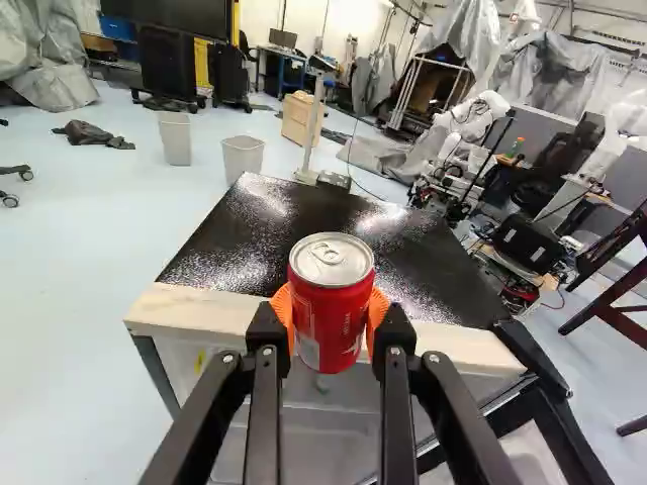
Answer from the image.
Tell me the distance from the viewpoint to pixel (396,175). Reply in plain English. It's roughly 3.08 meters from the lens.
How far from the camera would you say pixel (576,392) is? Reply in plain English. It's roughly 1.25 meters from the lens.
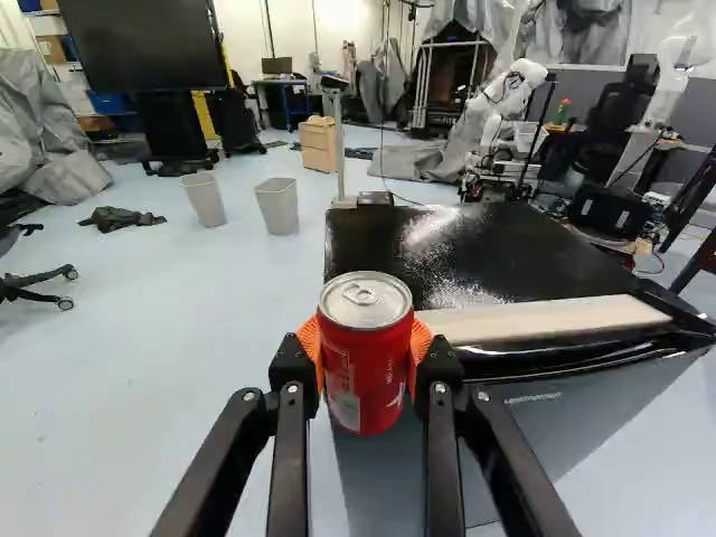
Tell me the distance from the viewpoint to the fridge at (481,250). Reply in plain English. It's roughly 0.46 meters from the lens.
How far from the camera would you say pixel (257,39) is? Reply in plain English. It's roughly 5.38 meters from the lens.
